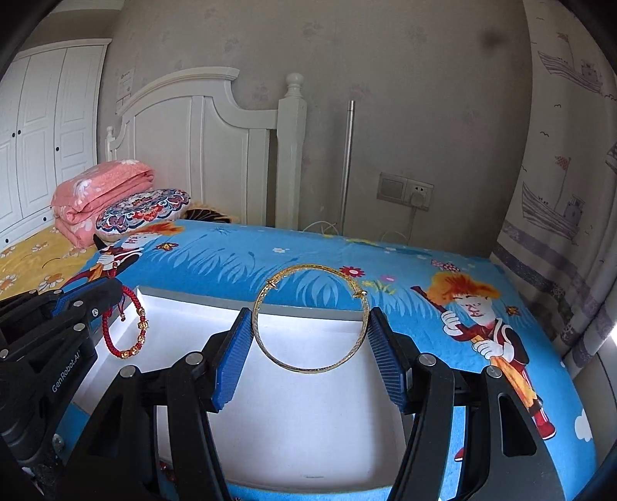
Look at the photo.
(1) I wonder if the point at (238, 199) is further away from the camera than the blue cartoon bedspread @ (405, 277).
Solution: Yes.
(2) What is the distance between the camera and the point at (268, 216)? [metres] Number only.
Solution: 0.88
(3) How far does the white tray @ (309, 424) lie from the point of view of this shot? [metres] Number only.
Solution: 0.15
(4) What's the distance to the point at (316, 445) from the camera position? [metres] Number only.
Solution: 0.14
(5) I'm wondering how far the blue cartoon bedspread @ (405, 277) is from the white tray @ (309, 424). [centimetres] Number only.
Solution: 28
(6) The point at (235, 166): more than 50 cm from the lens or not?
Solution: Yes.
